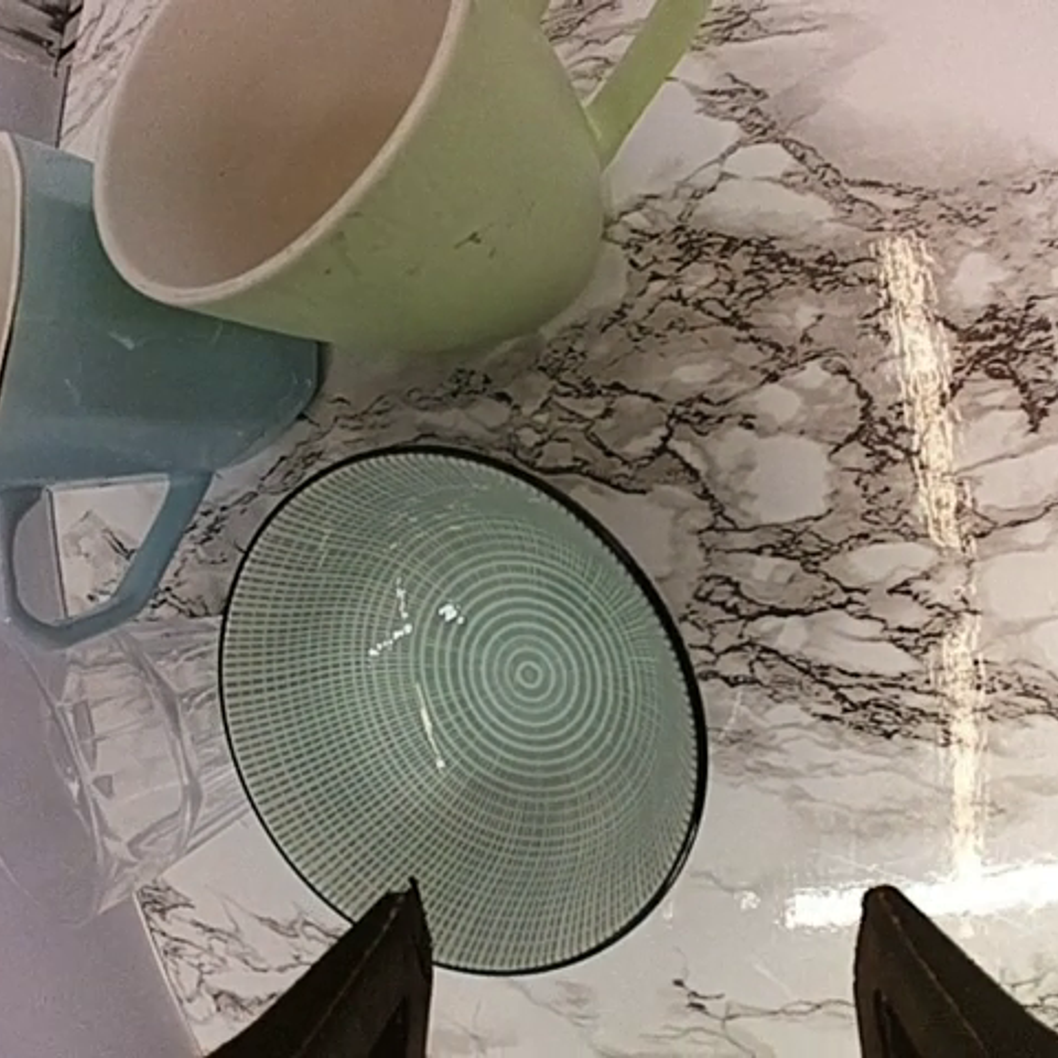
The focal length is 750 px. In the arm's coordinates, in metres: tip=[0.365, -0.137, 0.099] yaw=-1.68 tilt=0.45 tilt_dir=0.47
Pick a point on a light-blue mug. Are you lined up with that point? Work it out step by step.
Light-blue mug: at (54, 375)
Going straight down, the gripper lands at: (690, 829)
Error right in the image ≈ -0.112 m
Error up in the image ≈ 0.086 m
Image right, in the arm's axes = (cos(yaw), sin(yaw)) = (cos(-1.68), sin(-1.68)) = (-0.109, -0.994)
Image up, in the arm's axes = (-sin(yaw), cos(yaw)) = (0.994, -0.109)
Move = error right × image right + error up × image up = -0.112 × (-0.109, -0.994) + 0.086 × (0.994, -0.109) = (0.098, 0.102) m
Target = tip + move = (0.365, -0.137) + (0.098, 0.102) = (0.463, -0.035) m
Length of the move = √(0.098² + 0.102²) = 0.141 m
Lined up (within 0.02 m)? 0.141 ≥ 0.02, so no
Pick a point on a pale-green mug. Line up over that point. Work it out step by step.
Pale-green mug: at (333, 159)
Going straight down, the gripper lands at: (690, 829)
Error right in the image ≈ -0.087 m
Error up in the image ≈ 0.143 m
Image right, in the arm's axes = (cos(yaw), sin(yaw)) = (cos(-1.68), sin(-1.68)) = (-0.109, -0.994)
Image up, in the arm's axes = (-sin(yaw), cos(yaw)) = (0.994, -0.109)
Move = error right × image right + error up × image up = -0.087 × (-0.109, -0.994) + 0.143 × (0.994, -0.109) = (0.152, 0.071) m
Target = tip + move = (0.365, -0.137) + (0.152, 0.071) = (0.517, -0.066) m
Length of the move = √(0.152² + 0.071²) = 0.168 m
Lined up already (within 0.02 m)? 0.168 ≥ 0.02, so no
